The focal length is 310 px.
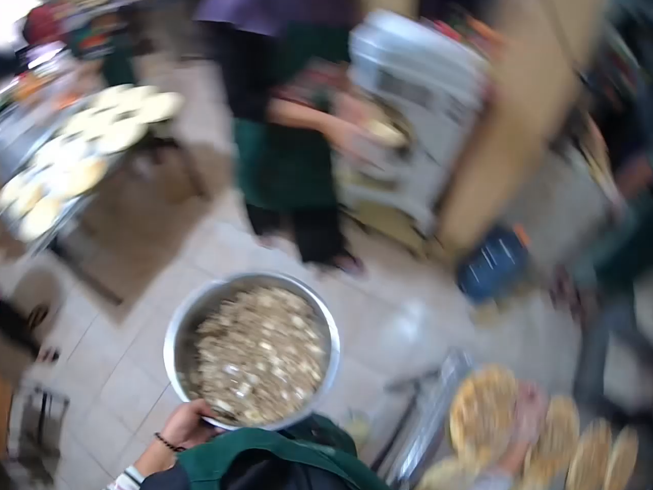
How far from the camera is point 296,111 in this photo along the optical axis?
0.660 m

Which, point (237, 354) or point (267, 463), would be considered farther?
point (237, 354)

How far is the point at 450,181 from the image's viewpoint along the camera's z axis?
1218 millimetres

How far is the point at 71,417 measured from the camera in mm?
950

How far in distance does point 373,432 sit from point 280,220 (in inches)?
39.16

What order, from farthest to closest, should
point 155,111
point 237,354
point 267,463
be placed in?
point 155,111 → point 237,354 → point 267,463

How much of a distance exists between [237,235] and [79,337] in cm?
104.4

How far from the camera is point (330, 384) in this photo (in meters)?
0.429

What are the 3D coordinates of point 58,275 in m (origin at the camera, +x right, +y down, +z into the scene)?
(-1.567, 0.169, 1.340)

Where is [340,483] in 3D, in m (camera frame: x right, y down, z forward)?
(0.022, 0.206, 0.217)

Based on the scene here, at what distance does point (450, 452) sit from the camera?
19.72 inches

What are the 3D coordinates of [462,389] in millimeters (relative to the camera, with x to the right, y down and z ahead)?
(297, 291, 559)

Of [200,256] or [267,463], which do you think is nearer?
[267,463]

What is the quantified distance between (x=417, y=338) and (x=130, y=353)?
4.523 feet

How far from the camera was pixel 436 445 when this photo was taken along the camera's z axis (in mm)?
516

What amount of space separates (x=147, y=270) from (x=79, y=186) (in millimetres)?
628

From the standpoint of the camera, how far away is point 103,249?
4.586 ft

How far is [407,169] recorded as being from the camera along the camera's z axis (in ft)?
4.327

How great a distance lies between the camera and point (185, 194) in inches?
57.31

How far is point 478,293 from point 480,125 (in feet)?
2.434

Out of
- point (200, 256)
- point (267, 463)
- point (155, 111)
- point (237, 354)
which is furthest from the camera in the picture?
point (200, 256)

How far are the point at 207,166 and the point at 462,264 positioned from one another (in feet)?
4.357
